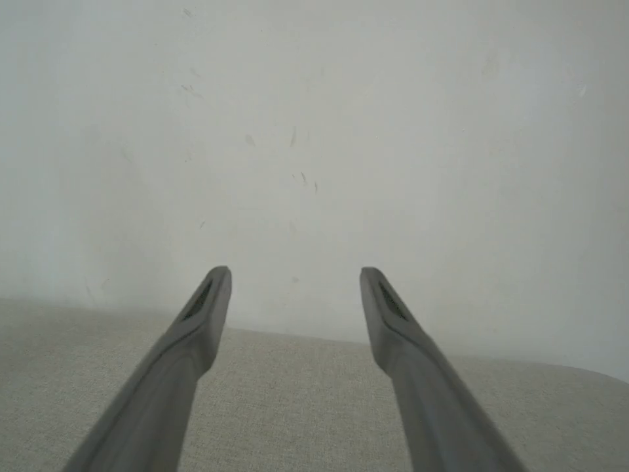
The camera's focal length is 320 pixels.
Is the surface at [73, 398] nearer than 10 centimeters to the camera or not? -> no
Which is closest to the camera between the surface at [449, 292] and the surface at [25, 278]? -> surface at [449, 292]
Compute the depth of the surface at [282, 446] in camera coordinates. Use centimetres. Just the number. -> 27.0
